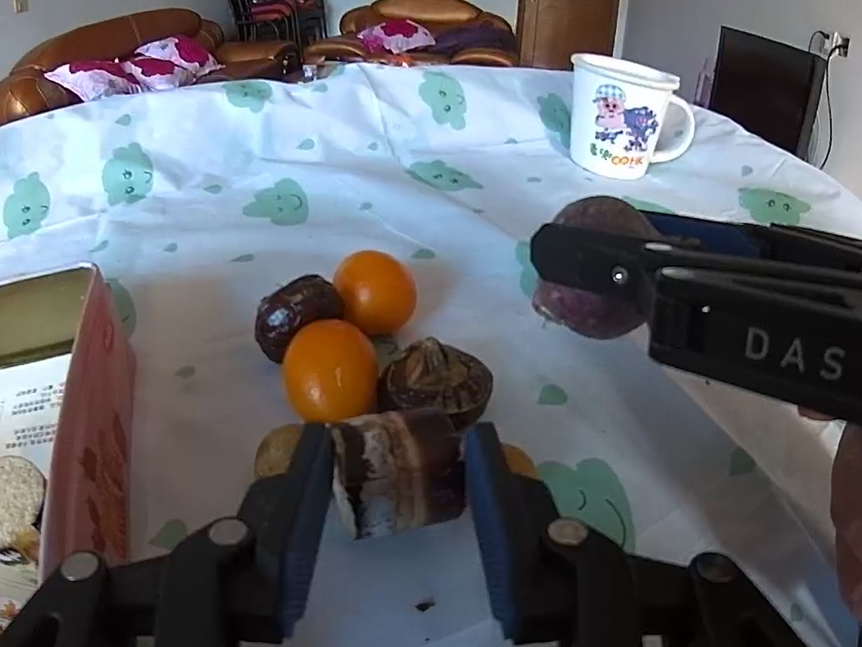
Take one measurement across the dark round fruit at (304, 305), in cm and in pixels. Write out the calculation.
Real size ≈ 3.7 cm
Endpoints: (257, 342), (332, 284)
Apparent size = sqrt((332 - 257)^2 + (342 - 284)^2) = 95 px
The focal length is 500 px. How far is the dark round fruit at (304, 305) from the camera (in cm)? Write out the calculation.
Depth = focal length * real size / apparent size = 500 * 3.7 / 95 = 19.5 cm
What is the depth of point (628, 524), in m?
0.14
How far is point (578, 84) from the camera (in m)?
0.38
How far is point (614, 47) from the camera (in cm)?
366.0
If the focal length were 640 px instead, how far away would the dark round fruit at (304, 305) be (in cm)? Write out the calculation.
Depth = focal length * real size / apparent size = 640 * 3.7 / 95 = 24.9 cm
